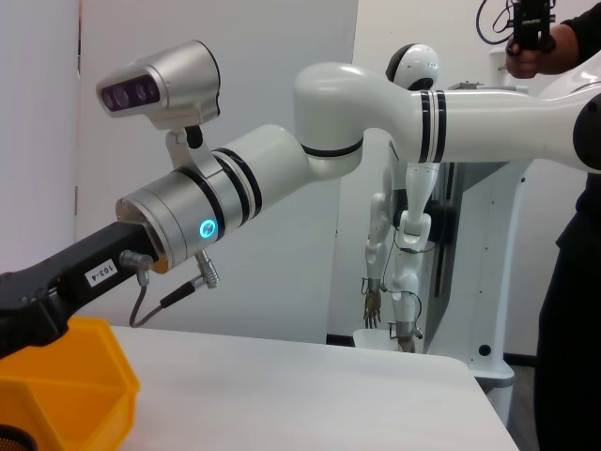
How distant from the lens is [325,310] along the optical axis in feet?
3.01

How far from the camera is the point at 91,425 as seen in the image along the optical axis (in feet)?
1.70

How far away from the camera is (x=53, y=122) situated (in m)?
0.80

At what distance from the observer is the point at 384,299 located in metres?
2.62

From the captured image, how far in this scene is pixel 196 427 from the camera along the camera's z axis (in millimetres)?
586

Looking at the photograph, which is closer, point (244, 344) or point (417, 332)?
point (244, 344)

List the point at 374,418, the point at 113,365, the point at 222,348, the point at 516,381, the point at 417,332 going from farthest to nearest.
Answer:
the point at 516,381 > the point at 417,332 > the point at 222,348 > the point at 374,418 > the point at 113,365

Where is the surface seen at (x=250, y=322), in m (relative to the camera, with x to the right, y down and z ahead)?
(-0.070, 0.153, 0.918)

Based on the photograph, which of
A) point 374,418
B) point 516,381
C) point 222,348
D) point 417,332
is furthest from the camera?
point 516,381

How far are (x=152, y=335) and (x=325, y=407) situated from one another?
30.8 cm

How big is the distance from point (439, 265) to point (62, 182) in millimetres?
1584

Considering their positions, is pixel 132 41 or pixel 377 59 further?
pixel 377 59

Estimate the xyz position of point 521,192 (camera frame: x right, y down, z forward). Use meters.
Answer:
(0.837, -0.131, 2.120)

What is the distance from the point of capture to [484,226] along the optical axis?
6.916ft

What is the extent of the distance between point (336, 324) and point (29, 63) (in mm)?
2331

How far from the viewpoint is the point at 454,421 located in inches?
25.15

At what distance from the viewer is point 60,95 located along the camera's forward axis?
2.661 feet

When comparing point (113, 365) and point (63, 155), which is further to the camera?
point (63, 155)

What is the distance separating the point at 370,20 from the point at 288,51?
2.00 metres

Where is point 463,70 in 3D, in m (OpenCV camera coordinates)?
(0.788, -0.731, 2.681)

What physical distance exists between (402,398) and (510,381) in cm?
168.9

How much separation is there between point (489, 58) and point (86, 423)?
2617 mm

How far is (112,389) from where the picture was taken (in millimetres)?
522
